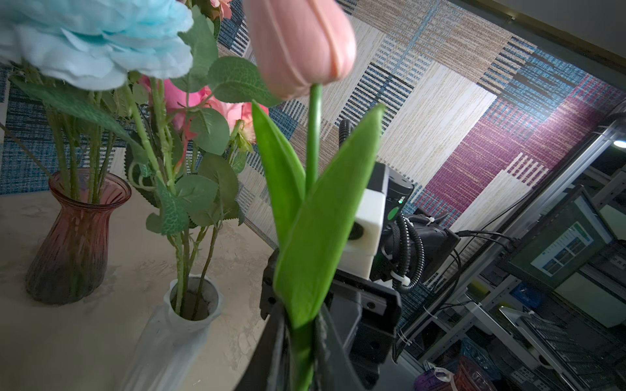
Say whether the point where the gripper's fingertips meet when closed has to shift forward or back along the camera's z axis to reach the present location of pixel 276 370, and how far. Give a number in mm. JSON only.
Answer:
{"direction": "back", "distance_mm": 33}

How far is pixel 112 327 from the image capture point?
397 mm

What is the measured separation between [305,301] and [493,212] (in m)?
0.781

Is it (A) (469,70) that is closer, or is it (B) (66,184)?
(B) (66,184)

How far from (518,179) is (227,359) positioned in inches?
33.17

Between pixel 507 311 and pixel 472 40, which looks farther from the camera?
pixel 472 40

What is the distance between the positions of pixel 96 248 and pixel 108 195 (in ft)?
0.285

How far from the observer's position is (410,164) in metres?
0.686

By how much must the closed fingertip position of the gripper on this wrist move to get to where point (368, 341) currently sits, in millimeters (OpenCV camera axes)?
(45, 47, 55)

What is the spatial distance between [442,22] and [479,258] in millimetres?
634

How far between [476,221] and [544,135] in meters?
0.259

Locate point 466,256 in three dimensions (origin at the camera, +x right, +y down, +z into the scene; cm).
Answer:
(49.5, 19.0, 66.0)

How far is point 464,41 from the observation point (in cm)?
59.3

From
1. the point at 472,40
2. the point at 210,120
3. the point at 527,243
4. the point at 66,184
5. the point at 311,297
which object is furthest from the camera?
the point at 472,40

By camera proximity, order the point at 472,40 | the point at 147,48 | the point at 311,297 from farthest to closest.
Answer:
the point at 472,40
the point at 147,48
the point at 311,297

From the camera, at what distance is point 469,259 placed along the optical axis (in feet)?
2.141

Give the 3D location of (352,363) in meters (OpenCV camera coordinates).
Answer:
(0.034, 0.109, 0.146)

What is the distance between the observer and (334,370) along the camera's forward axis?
0.060m

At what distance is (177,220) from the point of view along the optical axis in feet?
0.634

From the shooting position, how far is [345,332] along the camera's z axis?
0.458ft

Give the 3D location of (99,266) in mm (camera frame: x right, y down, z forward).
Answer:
(-366, 130, 395)

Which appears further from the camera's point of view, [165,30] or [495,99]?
[495,99]

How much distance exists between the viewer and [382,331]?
0.493 feet

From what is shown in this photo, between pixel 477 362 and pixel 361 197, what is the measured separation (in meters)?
0.806

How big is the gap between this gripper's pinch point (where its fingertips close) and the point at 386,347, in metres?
0.095

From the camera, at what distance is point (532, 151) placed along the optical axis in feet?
1.899

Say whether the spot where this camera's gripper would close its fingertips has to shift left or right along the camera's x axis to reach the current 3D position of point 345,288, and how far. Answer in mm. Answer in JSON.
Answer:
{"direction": "right", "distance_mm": 31}
